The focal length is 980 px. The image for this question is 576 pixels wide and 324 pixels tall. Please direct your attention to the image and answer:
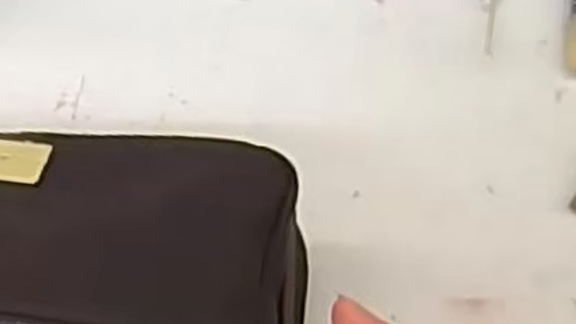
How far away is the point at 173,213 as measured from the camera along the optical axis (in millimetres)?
293

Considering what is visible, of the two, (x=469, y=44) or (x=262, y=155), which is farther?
(x=469, y=44)

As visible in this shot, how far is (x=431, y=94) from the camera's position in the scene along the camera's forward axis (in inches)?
16.39

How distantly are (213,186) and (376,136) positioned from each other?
0.122m

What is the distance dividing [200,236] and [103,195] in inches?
1.34

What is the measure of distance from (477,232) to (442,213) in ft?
0.052

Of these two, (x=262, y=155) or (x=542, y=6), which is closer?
(x=262, y=155)

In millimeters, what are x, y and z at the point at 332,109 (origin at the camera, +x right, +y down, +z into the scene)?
(19, -22, 414)

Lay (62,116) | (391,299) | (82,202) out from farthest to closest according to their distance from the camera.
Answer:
(62,116) > (391,299) > (82,202)

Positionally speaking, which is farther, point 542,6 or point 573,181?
point 542,6

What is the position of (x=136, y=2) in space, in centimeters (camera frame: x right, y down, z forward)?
(-7.1, -7.5, 45.7)

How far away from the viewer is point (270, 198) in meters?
0.309

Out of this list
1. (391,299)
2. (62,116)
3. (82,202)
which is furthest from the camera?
(62,116)

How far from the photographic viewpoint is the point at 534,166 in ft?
1.279

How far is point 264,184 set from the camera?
0.310m

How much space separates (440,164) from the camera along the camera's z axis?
1.301 feet

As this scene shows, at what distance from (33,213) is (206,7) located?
0.596 feet

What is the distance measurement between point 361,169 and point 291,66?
61 mm

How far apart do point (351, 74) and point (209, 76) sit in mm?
62

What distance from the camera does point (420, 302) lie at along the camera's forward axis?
35.9 cm

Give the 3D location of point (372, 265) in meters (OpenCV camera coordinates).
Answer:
(0.032, 0.039, 0.369)

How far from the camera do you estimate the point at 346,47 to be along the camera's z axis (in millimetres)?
432

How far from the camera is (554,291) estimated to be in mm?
358
